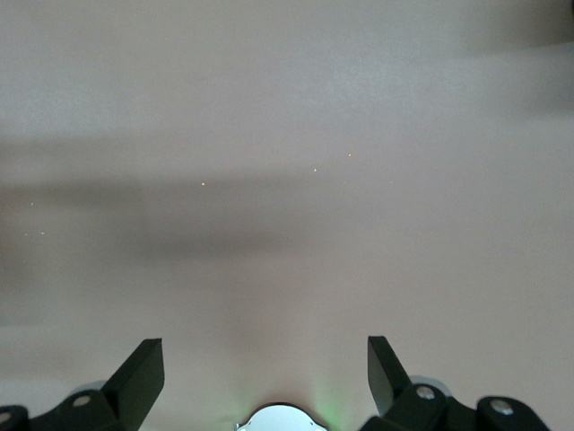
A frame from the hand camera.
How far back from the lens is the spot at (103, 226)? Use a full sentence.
The spot at (103, 226) sits 61.3 centimetres from the camera.

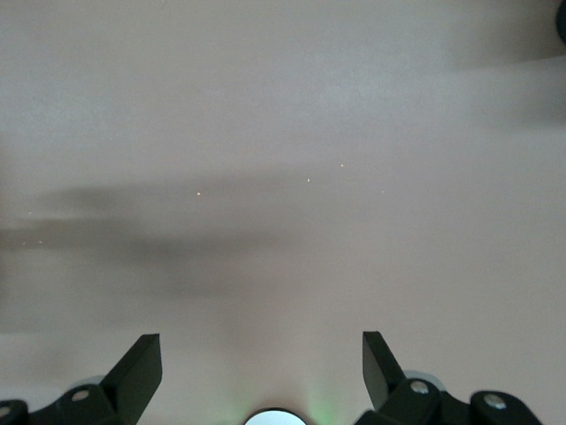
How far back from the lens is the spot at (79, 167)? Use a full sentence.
The spot at (79, 167) sits 58.5 centimetres from the camera.

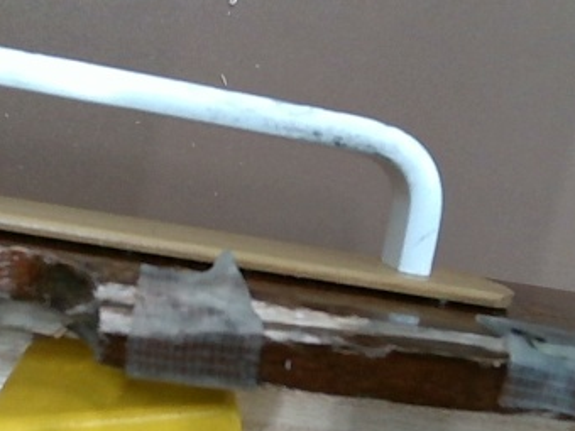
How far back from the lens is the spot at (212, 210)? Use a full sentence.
The spot at (212, 210) sits 27.9 centimetres from the camera.

